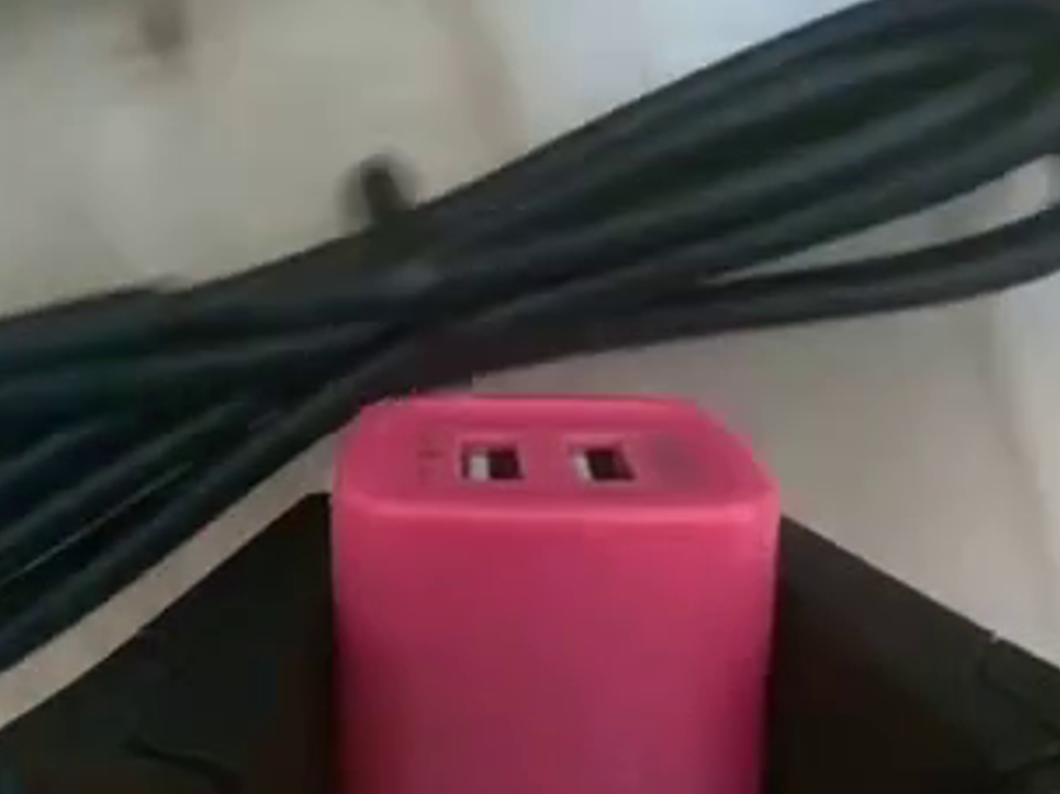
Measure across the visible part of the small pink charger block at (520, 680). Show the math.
Physical span ≈ 3.0 cm
Opposite edges: (341, 680), (764, 680)
Span in the image = 764 - 341 = 423 px
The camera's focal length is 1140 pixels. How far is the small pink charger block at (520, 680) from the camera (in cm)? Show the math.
Distance = focal length × physical span / span in the image = 1140 × 3.0 / 423 = 8.1 cm
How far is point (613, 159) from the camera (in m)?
0.11
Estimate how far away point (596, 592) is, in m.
0.08
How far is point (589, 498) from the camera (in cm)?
8.0
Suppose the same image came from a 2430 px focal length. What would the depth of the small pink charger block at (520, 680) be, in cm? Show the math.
Distance = focal length × physical span / span in the image = 2430 × 3.0 / 423 = 17.2 cm
